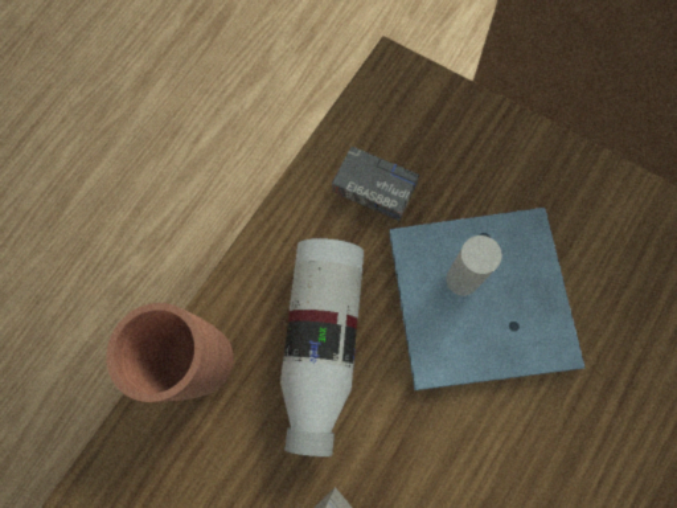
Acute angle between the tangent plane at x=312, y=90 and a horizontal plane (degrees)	0
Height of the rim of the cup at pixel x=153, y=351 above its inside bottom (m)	0.08
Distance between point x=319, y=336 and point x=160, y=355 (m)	0.12
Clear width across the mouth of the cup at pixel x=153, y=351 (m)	0.05
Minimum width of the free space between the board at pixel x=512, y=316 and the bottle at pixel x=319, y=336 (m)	0.02
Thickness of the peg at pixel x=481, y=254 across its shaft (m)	0.02
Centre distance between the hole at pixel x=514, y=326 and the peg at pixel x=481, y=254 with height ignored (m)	0.05
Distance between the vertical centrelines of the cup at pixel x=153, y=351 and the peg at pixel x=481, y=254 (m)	0.19
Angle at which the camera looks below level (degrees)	74
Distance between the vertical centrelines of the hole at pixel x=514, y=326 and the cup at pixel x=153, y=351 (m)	0.22
